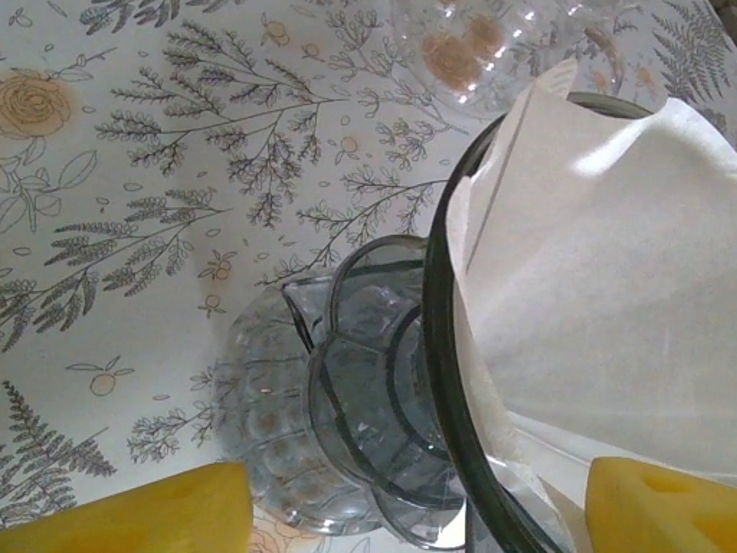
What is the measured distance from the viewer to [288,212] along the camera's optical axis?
10.60 inches

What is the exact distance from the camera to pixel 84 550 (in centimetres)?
7.3

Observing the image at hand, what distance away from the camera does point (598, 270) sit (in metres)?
0.139

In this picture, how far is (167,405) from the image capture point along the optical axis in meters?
0.226

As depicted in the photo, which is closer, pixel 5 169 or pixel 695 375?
pixel 695 375

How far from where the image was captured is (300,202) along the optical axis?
27.3 centimetres

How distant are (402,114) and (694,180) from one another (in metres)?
0.207

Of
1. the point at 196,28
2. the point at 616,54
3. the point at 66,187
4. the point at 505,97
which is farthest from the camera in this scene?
the point at 616,54

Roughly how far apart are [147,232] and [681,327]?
0.202 meters

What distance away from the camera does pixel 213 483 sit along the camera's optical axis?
82mm

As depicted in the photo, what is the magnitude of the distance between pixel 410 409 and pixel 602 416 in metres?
0.051

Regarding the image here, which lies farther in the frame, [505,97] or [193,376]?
[505,97]

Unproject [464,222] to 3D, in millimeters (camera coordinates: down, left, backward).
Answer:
(-9, -16, -91)

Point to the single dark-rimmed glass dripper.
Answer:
[374,409]

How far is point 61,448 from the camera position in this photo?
208 mm

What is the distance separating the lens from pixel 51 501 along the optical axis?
20.3cm

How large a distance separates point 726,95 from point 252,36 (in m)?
0.430

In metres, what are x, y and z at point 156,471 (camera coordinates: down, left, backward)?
(0.074, 0.081, -0.218)
